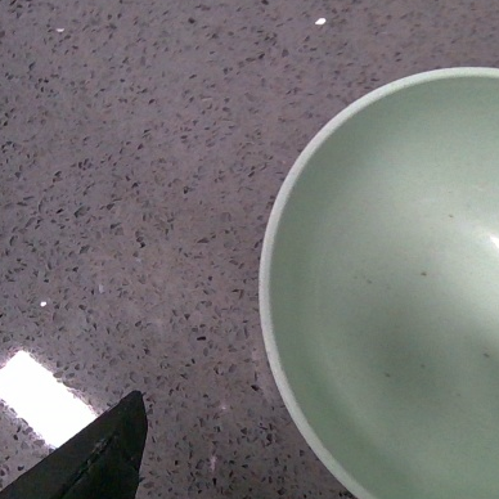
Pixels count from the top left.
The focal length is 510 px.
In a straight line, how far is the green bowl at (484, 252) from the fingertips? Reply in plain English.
Something like 4.3 inches.
